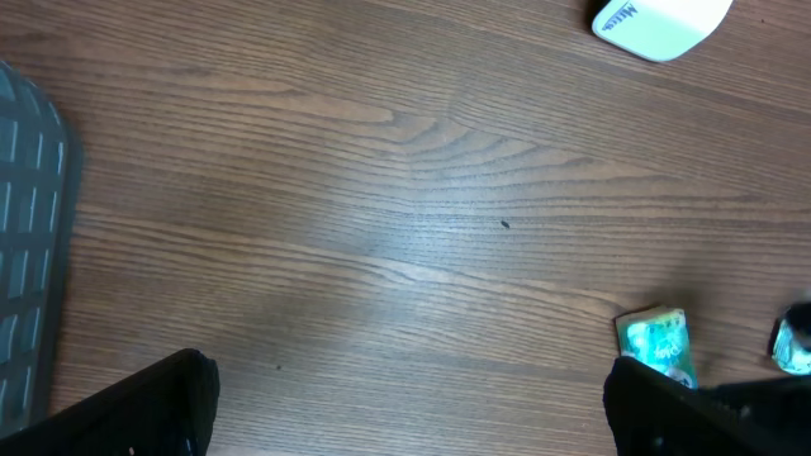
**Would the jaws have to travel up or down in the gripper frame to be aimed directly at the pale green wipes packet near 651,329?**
down

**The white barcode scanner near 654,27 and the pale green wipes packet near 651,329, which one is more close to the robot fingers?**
pale green wipes packet

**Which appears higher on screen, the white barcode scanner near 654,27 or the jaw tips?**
the white barcode scanner near 654,27

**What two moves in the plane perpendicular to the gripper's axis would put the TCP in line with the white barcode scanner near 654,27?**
20.8 cm to the right and 7.4 cm up

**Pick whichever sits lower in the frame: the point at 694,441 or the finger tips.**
the point at 694,441

